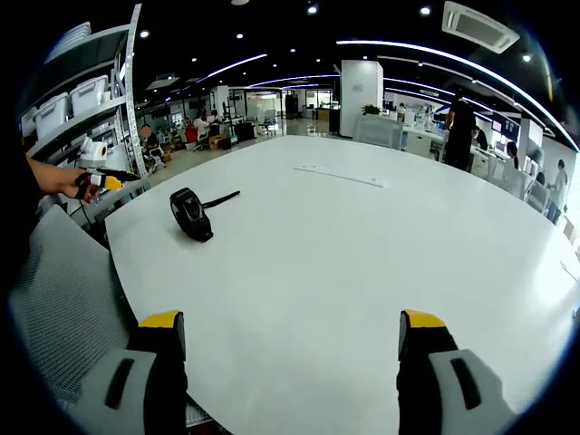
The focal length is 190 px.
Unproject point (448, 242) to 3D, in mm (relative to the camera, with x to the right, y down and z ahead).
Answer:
(305, 36, 286)

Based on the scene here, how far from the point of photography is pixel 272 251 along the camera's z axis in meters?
0.298

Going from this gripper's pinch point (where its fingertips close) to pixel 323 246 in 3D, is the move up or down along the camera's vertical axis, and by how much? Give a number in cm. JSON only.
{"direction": "up", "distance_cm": 2.7}

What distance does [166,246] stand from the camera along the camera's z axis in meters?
0.312

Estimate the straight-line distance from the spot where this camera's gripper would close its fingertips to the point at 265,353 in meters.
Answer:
0.091

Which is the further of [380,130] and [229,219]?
[380,130]

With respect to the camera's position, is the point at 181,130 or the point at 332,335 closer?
the point at 332,335

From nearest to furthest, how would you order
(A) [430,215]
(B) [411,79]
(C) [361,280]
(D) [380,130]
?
(C) [361,280]
(A) [430,215]
(D) [380,130]
(B) [411,79]

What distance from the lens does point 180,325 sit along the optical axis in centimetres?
8.8

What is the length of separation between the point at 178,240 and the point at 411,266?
415 mm

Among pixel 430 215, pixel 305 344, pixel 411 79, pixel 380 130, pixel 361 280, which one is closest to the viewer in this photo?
pixel 305 344

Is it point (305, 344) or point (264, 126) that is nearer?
point (305, 344)

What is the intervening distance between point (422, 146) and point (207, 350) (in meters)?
3.273

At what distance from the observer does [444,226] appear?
32.7cm

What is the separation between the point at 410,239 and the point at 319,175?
1.104 ft

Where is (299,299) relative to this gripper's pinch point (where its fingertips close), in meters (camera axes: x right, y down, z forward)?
(0.004, 0.031, 0.099)

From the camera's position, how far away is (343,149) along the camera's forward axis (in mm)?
842

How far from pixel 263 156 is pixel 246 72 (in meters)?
6.463

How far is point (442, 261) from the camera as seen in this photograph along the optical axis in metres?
0.250

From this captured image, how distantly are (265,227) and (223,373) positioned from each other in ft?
0.843

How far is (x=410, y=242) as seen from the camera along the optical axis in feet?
0.973

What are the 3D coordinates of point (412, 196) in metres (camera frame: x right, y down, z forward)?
(0.322, -0.076, 0.442)

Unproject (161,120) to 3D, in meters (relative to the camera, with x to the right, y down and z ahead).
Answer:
(-4.347, -3.412, 4.532)

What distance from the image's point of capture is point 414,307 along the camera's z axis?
0.194 metres

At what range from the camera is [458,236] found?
0.297m

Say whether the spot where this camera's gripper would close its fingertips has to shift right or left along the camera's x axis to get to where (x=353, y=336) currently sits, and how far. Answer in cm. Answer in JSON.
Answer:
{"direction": "right", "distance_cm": 6.2}

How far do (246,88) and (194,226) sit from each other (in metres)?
6.778
